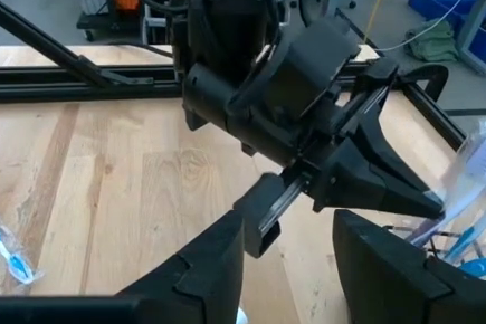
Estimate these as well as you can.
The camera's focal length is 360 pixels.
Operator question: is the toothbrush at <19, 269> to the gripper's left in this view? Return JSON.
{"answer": true}
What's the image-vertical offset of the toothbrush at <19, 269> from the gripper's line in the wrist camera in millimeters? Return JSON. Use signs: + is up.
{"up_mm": -150}
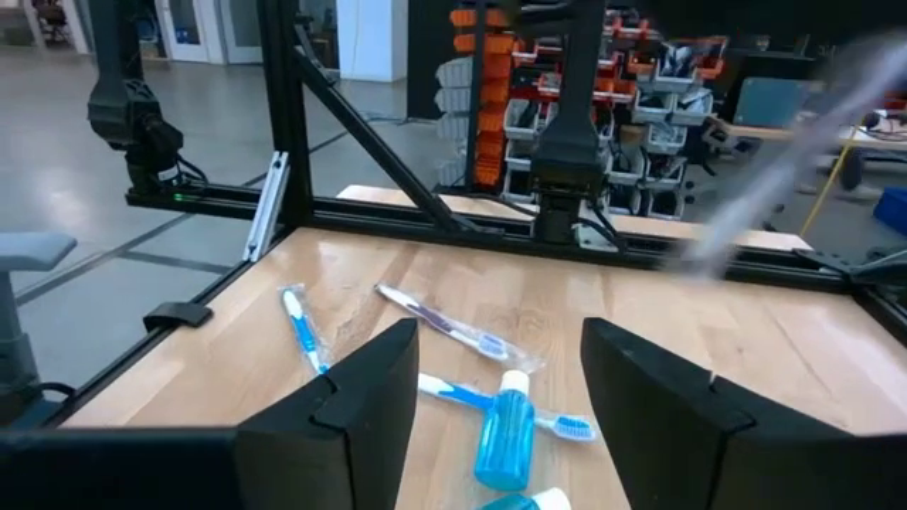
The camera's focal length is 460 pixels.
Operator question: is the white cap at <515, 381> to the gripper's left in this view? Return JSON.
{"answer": false}
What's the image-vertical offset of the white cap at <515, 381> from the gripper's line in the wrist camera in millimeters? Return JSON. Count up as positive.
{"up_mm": -165}
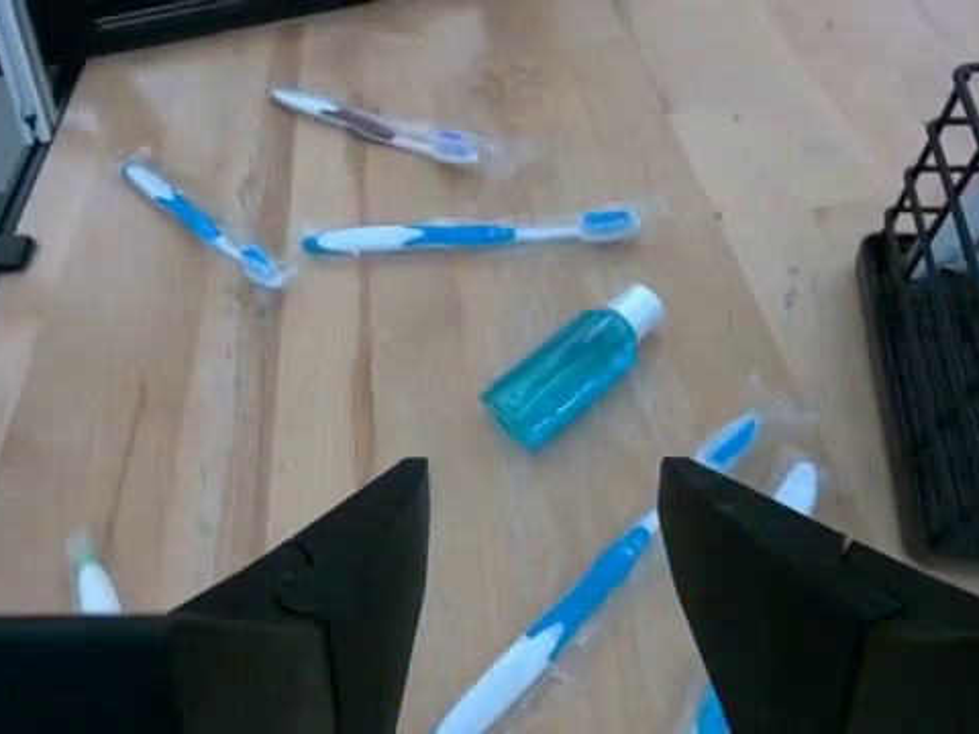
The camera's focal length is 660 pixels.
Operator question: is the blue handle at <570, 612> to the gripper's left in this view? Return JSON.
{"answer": false}
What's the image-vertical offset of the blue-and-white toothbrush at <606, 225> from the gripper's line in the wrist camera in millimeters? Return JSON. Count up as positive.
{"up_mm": 7}
